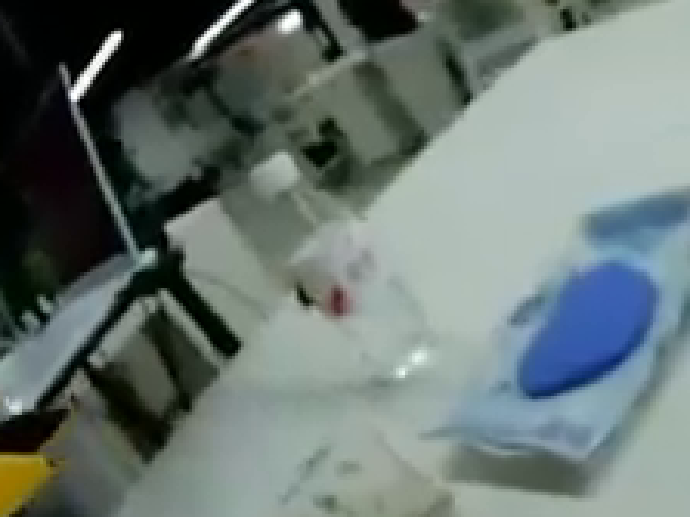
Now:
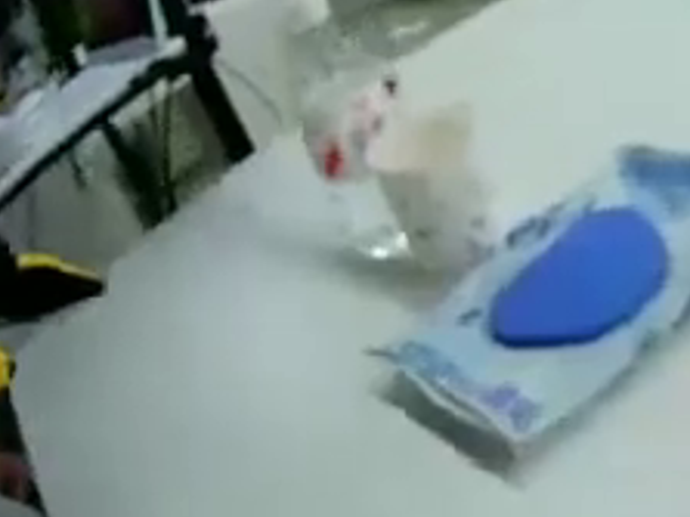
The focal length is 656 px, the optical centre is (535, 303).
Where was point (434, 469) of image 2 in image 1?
[517, 512]
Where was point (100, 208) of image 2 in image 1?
[98, 452]
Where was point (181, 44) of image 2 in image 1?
[153, 256]
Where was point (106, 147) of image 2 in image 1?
[92, 387]
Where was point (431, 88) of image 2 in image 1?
[392, 236]
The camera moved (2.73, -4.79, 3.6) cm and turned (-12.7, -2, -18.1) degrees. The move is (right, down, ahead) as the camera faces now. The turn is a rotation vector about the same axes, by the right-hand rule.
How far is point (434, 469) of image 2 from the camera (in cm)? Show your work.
In image 1: (517, 512)
Lens distortion: too large to triangulate
Depth ~ 28.7 cm
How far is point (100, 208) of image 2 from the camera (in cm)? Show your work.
In image 1: (98, 452)
Lens distortion: too large to triangulate
Depth ~ 153.9 cm
